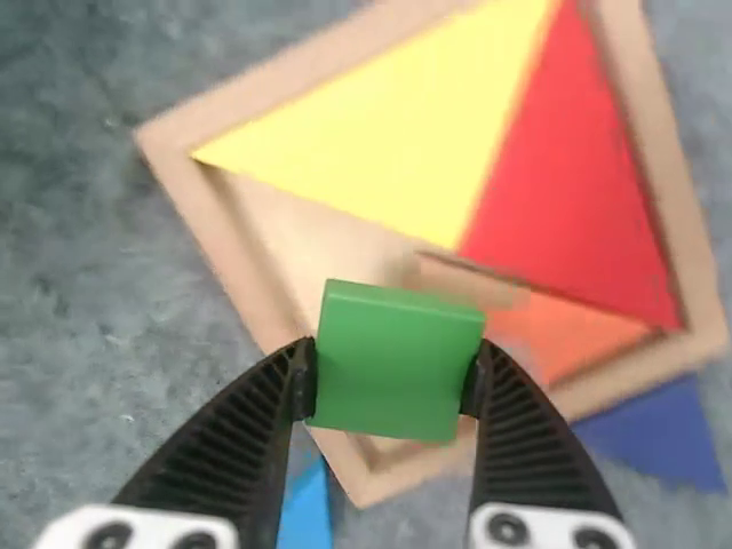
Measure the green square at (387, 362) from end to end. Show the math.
Physical span ≈ 3.6 cm
Opposite edges: (316, 351), (465, 375)
Span in the image = √((465 − 316)² + (375 − 351)²) = 151 px
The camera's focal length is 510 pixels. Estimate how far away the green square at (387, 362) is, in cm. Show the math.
Distance from the camera = focal length × physical span ÷ span in the image = 510 × 3.6 ÷ 151 = 12.2 cm
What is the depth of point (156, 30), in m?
0.12
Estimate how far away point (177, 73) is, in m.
0.13
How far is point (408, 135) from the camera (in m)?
0.13
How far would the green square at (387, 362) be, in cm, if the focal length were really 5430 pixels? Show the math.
Distance from the camera = focal length × physical span ÷ span in the image = 5430 × 3.6 ÷ 151 = 129.5 cm
